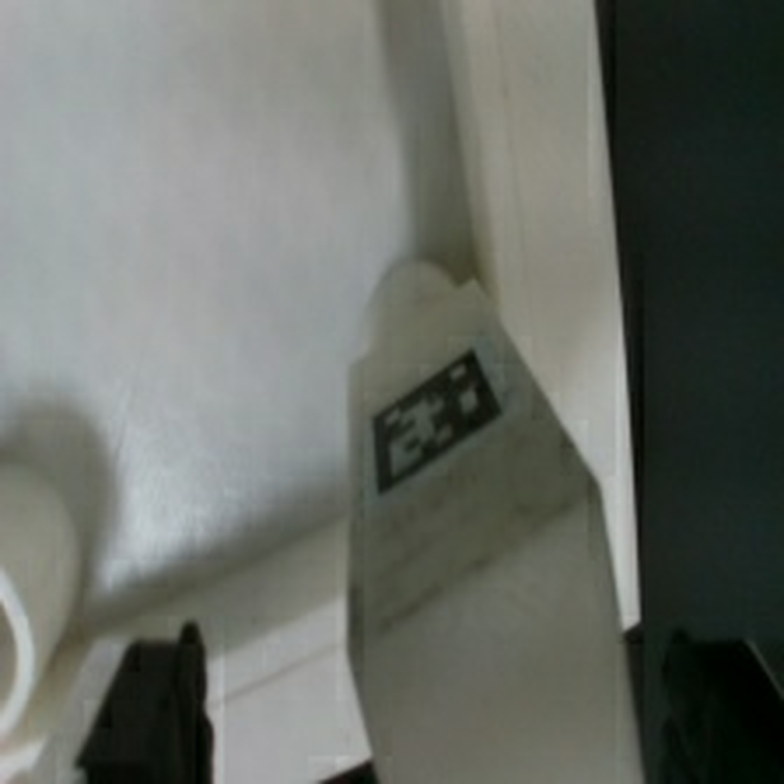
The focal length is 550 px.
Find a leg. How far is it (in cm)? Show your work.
Position in the image: (474, 526)
Edge pixels: (353, 547), (599, 512)
Size in pixels = sqrt((599 - 353)^2 + (547 - 512)^2) = 248 px
Physical size ≈ 3.3 cm
Depth = focal length * physical size / size in pixels = 550 * 3.3 / 248 = 7.3 cm
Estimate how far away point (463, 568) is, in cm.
6.5
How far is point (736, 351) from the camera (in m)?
0.16
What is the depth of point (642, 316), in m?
0.16
